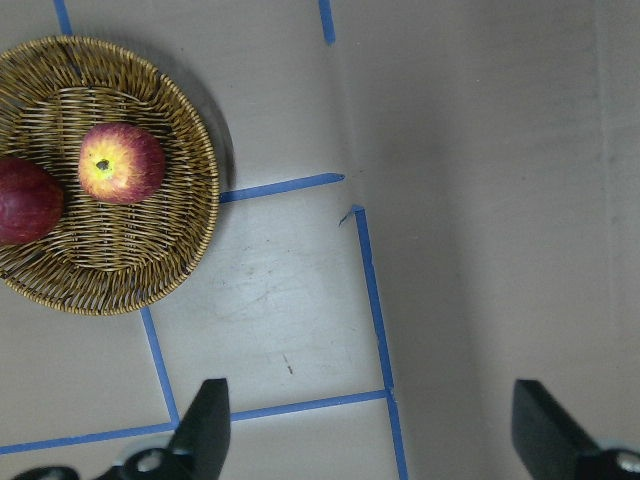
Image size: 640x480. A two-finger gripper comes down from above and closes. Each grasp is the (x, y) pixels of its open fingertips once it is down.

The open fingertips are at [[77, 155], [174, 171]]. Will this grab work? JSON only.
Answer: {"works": true}

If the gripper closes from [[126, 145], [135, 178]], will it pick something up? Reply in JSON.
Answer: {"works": false, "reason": "too_narrow"}

